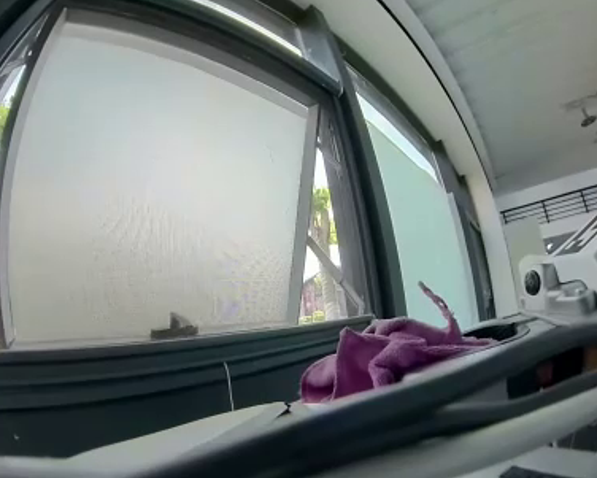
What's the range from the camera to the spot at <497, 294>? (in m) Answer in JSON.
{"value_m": 2.116}

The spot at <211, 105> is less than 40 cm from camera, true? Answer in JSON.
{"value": false}

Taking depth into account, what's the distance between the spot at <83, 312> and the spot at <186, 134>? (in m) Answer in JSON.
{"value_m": 0.461}

